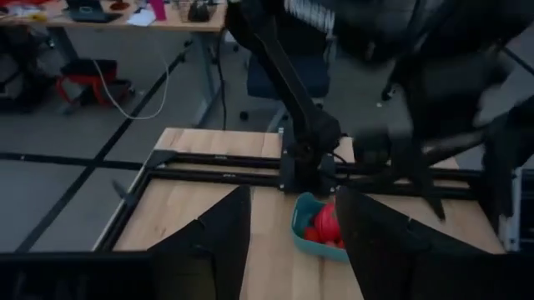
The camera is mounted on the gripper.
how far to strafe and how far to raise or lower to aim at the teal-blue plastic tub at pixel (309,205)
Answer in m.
Right 0.068 m; down 0.224 m.
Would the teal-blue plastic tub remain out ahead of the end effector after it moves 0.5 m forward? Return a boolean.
False
